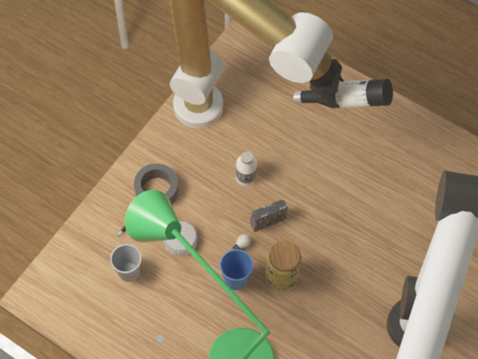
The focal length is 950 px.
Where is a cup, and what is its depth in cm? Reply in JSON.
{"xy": [126, 262], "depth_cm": 231.1}
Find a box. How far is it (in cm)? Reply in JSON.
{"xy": [268, 215], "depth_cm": 231.1}
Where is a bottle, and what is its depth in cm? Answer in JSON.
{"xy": [246, 169], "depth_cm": 235.0}
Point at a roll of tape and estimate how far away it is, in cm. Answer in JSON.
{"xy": [157, 173], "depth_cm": 240.5}
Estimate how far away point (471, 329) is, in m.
2.260
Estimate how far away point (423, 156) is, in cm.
247.3
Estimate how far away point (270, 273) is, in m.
2.228
